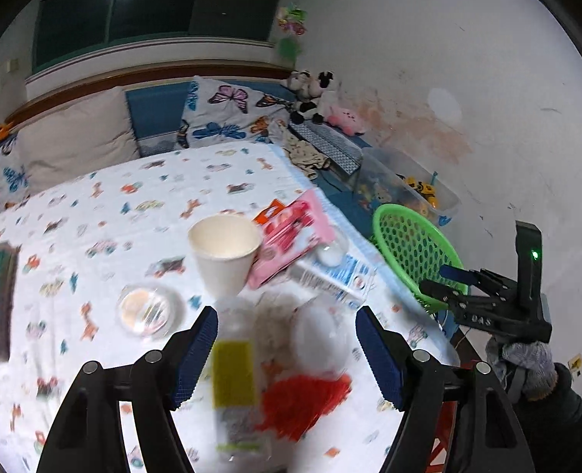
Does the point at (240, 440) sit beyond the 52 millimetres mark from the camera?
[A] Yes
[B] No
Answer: [A]
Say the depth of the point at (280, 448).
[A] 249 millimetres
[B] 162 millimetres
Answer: [B]
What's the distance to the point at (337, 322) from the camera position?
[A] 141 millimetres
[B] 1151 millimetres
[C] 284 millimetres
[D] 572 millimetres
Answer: [C]
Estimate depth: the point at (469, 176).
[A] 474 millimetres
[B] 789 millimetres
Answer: [B]
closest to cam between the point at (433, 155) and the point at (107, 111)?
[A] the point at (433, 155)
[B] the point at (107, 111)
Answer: [B]
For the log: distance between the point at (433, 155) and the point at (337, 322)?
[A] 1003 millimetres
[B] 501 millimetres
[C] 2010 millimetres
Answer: [A]
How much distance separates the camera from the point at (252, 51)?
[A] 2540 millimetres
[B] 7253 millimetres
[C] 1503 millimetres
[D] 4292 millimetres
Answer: [C]
